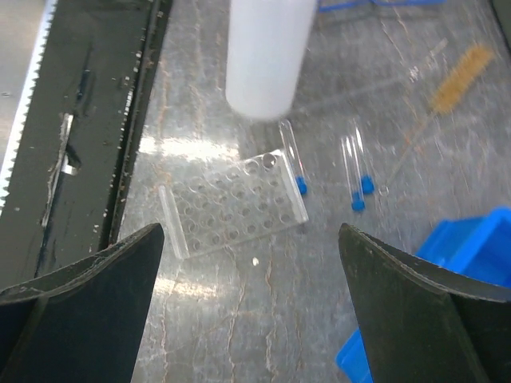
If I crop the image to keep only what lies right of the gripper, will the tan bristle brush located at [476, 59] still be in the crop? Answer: yes
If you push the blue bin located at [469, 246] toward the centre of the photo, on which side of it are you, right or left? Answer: right
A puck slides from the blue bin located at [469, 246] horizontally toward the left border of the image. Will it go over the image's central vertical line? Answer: yes
